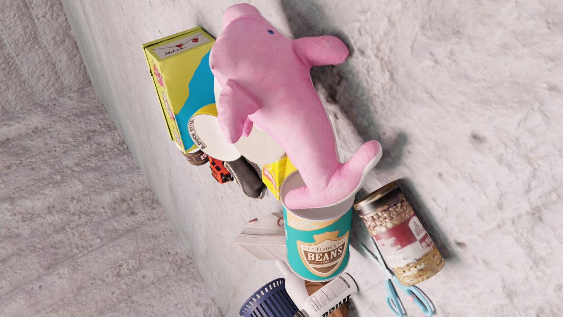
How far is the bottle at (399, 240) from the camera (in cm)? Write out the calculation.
Edges: (371, 192), (426, 280)
Real size ≈ 11.7 cm
Size in pixels = √((426 - 371)² + (280 - 192)²) = 104 px
Focal length ≈ 400 px
Distance from the camera = focal length × real size / size in pixels = 400 × 11.7 / 104 = 45.0 cm
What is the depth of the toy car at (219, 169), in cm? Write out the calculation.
Edges: (209, 156), (225, 183)
Real size ≈ 7.6 cm
Size in pixels = √((225 - 209)² + (183 - 156)²) = 31 px
Distance from the camera = focal length × real size / size in pixels = 400 × 7.6 / 31 = 98.1 cm
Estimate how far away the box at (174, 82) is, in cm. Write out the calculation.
Edges: (162, 37), (197, 148)
Real size ≈ 22.6 cm
Size in pixels = √((197 - 162)² + (148 - 37)²) = 116 px
Distance from the camera = focal length × real size / size in pixels = 400 × 22.6 / 116 = 77.9 cm
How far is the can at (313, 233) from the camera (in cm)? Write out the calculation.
Edges: (298, 172), (299, 276)
Real size ≈ 15.1 cm
Size in pixels = √((299 - 298)² + (276 - 172)²) = 104 px
Distance from the camera = focal length × real size / size in pixels = 400 × 15.1 / 104 = 58.1 cm
